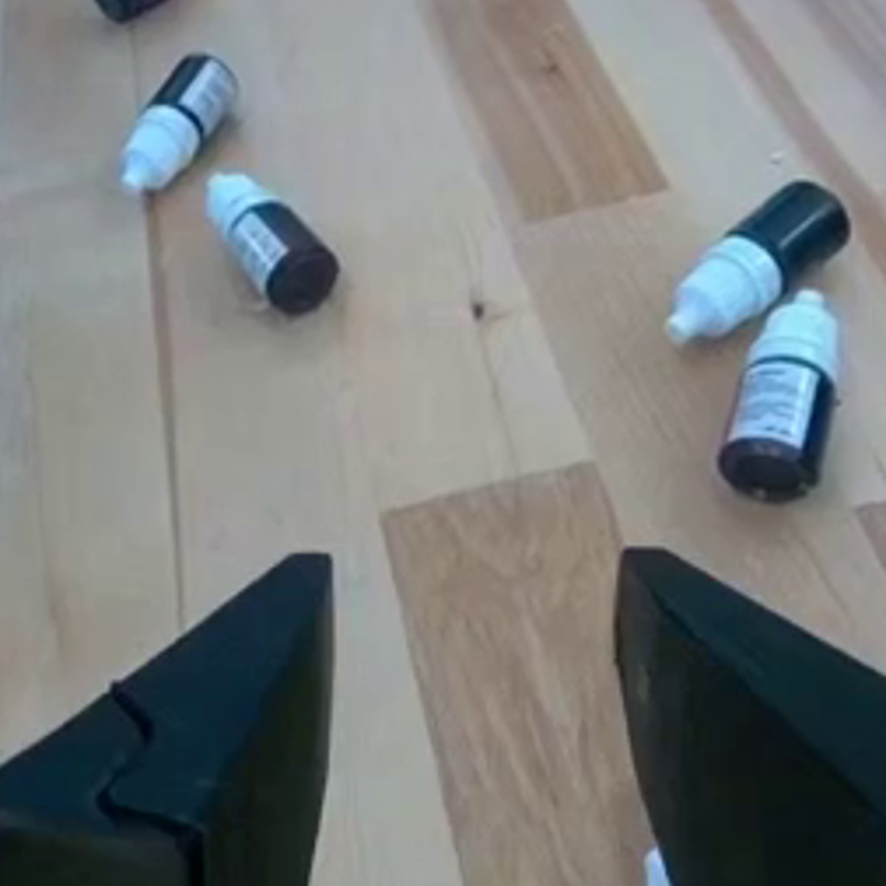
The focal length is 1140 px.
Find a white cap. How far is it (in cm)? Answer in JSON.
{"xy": [733, 281], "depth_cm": 24.1}
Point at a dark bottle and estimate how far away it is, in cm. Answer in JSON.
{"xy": [288, 264], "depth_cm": 26.3}
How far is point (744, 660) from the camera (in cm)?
8.0
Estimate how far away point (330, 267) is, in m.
0.27
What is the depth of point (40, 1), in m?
0.39
